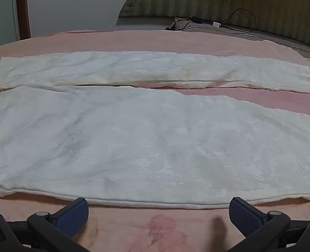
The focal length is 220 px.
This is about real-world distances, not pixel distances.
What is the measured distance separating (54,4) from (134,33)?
1142mm

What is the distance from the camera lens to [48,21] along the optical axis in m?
1.428

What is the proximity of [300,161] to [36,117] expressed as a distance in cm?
32.9

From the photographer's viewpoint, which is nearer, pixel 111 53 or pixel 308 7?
pixel 111 53

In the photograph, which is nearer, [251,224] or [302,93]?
[251,224]

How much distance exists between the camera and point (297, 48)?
1.291m

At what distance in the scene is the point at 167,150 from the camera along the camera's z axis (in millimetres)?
220

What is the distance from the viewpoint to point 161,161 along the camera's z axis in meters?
0.207

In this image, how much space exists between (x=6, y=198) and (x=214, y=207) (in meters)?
0.197

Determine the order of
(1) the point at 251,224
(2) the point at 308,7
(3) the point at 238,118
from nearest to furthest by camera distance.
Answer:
(1) the point at 251,224 → (3) the point at 238,118 → (2) the point at 308,7

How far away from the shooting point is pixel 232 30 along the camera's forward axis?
133.3 cm

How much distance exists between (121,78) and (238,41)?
0.555 metres

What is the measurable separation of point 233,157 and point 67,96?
0.755ft

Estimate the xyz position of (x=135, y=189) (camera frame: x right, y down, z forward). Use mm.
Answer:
(-17, 54, 179)

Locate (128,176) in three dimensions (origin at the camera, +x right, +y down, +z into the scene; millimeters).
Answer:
(-24, 45, 191)

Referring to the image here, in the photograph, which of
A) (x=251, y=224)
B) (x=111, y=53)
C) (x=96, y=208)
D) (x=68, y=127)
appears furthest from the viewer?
(x=111, y=53)

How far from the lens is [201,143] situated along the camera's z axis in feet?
0.756

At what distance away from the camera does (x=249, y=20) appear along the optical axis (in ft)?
4.633

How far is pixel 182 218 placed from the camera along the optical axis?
161mm

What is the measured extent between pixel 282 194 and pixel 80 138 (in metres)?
0.213

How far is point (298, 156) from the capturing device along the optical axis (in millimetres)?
219

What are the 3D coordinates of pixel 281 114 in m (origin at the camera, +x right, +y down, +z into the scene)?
(0.192, -0.022, 0.293)

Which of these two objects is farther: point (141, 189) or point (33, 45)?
point (33, 45)
